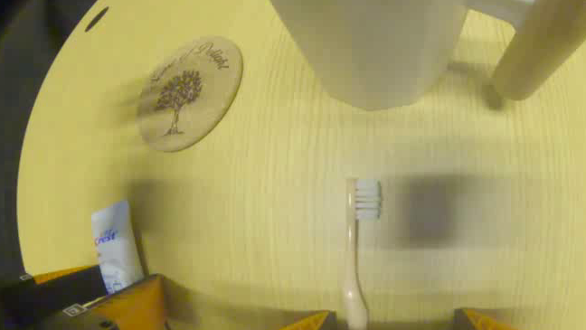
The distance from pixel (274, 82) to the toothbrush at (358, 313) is 16 cm.
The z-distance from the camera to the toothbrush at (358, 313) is 13 cm.
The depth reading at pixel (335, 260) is 14 cm.
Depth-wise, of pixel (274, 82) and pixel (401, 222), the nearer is pixel (401, 222).
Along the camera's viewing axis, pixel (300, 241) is 15 cm out.
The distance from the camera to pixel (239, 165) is 17 cm.
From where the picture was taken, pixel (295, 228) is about 15 cm away.
